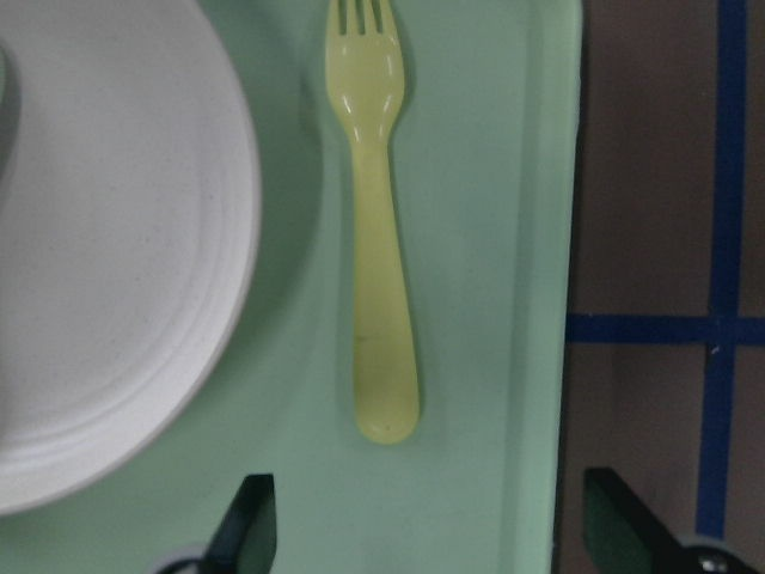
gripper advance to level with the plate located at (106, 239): 0.040 metres
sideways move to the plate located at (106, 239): Left: 0.110 metres
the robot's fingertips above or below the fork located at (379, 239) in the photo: Below
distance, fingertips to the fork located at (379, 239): 0.082 metres
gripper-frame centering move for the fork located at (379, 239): Left: 0.014 metres, up: 0.071 metres
